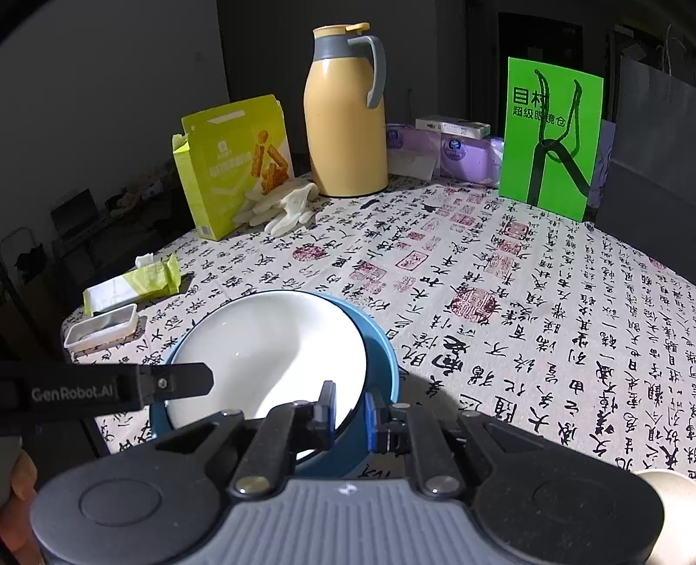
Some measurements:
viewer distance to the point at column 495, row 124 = 302.1 centimetres
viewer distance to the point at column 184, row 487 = 5.1 centimetres
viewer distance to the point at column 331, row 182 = 53.9 centimetres
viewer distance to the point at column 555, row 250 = 39.2 centimetres
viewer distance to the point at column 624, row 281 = 33.0 centimetres
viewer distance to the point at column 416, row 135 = 57.9 centimetres
